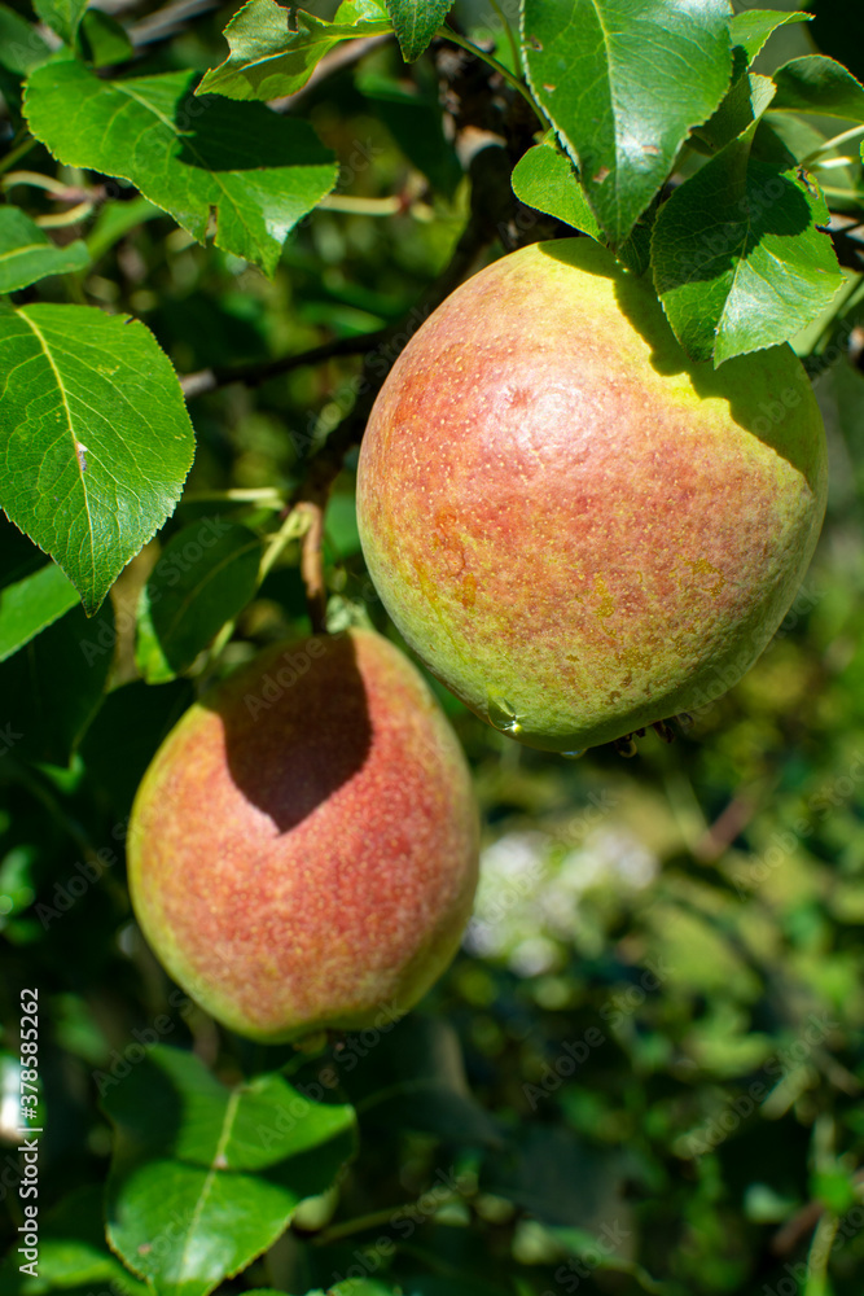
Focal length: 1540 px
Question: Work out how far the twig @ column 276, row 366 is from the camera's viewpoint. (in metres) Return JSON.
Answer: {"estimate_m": 0.328}

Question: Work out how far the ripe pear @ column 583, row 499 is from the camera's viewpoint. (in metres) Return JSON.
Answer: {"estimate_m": 0.233}

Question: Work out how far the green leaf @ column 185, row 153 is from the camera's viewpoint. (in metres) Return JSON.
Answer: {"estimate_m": 0.275}

